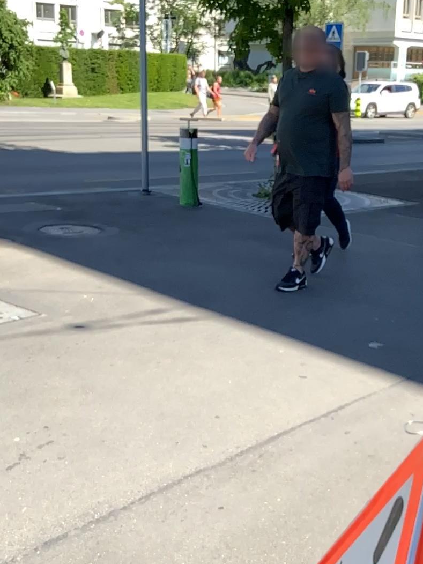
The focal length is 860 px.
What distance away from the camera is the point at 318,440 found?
3.32 m

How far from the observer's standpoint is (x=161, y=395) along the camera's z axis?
12.2ft

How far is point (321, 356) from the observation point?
432cm

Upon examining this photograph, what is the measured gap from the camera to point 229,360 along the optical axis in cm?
418

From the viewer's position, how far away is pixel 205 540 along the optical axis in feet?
8.48

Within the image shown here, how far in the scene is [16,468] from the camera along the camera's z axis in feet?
9.85

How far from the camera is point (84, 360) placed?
4122 millimetres

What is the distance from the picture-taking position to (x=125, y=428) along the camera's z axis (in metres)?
3.36

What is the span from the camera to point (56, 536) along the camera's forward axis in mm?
2584
